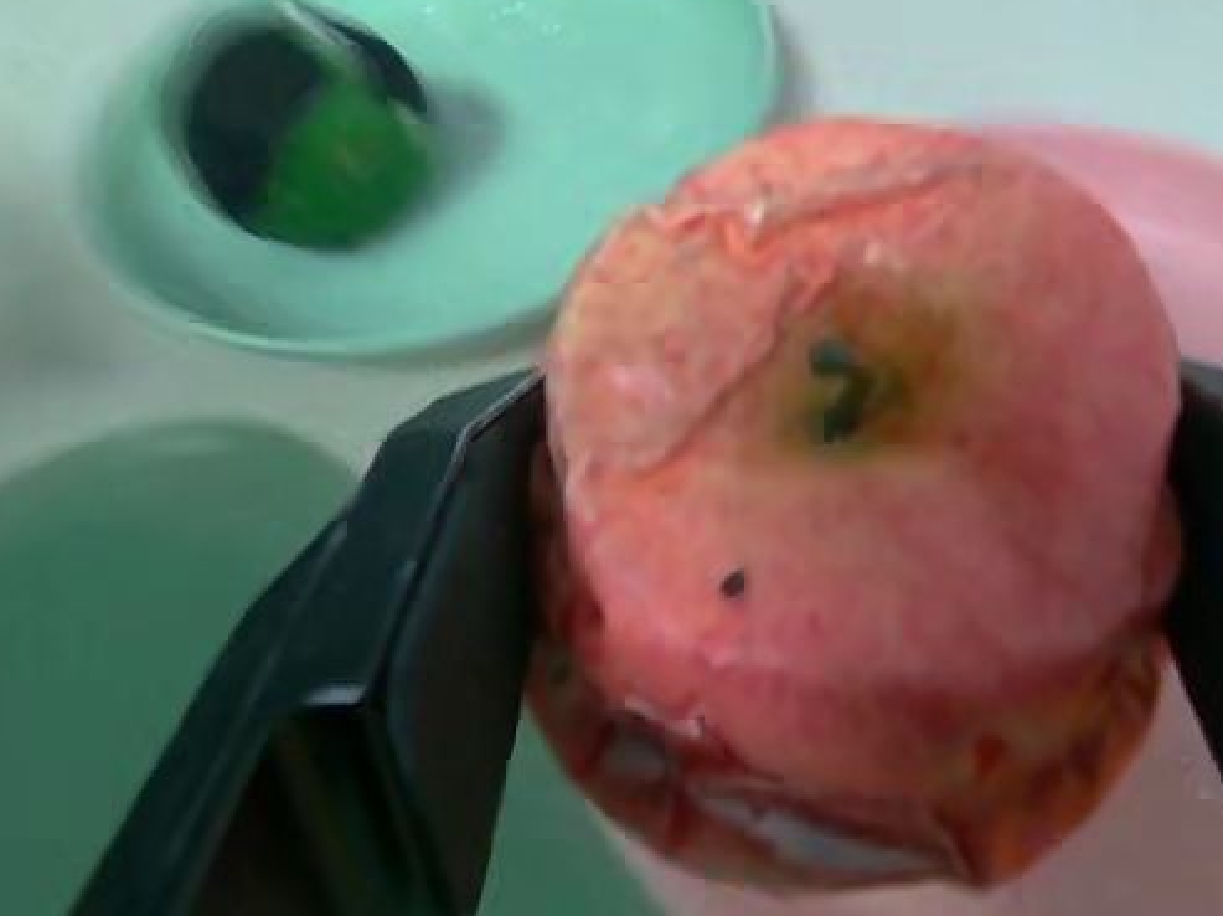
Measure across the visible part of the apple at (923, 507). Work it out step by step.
Physical size ~ 5.2 cm
Edge pixels: (536, 493), (1173, 517)
Size in pixels = sqrt((1173 - 536)**2 + (517 - 493)**2) = 637 px
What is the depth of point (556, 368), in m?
0.08
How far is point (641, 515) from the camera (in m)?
0.07
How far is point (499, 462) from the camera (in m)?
0.08
